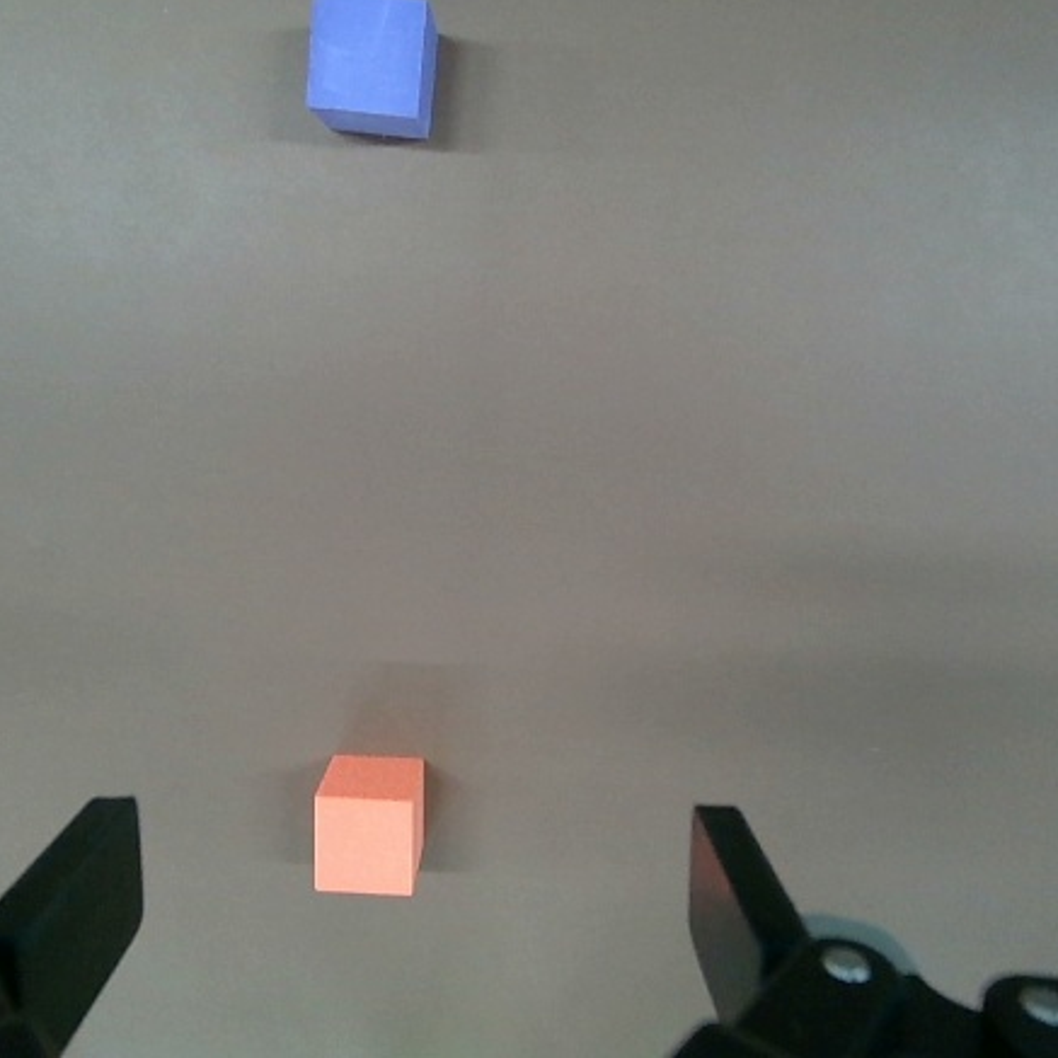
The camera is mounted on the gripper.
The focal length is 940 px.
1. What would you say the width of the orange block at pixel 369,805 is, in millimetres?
Approximately 64 mm
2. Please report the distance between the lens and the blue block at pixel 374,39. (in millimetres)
Approximately 485 mm
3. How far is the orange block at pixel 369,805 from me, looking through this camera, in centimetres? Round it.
Approximately 56 cm
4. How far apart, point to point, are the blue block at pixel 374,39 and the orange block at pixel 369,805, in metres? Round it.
Approximately 0.43 m
